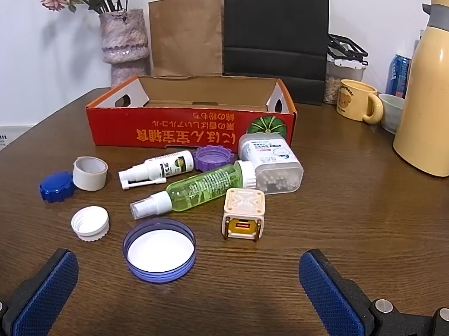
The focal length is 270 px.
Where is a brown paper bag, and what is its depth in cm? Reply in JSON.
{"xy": [184, 24], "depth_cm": 61.8}
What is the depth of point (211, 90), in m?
0.57
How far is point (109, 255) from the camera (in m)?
0.24
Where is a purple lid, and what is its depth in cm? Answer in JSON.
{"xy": [208, 158], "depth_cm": 34.7}
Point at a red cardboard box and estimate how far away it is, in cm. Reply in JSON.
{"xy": [151, 112], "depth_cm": 38.3}
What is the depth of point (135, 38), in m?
0.63
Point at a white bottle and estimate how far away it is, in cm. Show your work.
Position in the image: (155, 170)
Endpoints: (119, 180), (193, 161)
Size in the image = √((193 − 119)² + (180 − 161)²) = 76 px
True size ≈ 9.7 cm
Distance from the camera = focal length × true size ÷ size in the image = 270 × 9.7 ÷ 76 = 34.5 cm
